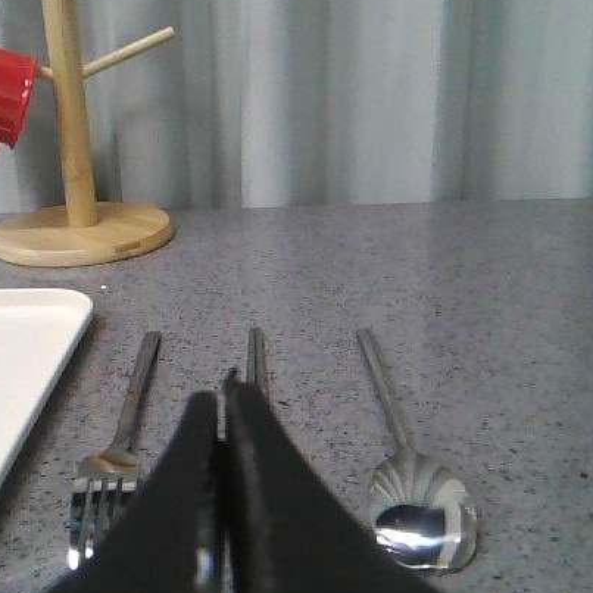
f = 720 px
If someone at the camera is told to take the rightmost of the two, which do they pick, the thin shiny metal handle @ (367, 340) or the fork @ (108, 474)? The thin shiny metal handle
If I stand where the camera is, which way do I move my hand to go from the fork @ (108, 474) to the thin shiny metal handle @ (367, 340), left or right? Right
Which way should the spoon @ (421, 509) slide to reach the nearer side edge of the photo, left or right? Right
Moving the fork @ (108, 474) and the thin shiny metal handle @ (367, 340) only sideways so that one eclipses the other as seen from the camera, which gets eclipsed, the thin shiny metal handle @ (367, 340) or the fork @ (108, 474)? The thin shiny metal handle
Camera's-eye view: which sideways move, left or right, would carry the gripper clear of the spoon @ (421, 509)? Left
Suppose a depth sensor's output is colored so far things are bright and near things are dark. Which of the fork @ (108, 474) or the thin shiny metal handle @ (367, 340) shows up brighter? The thin shiny metal handle
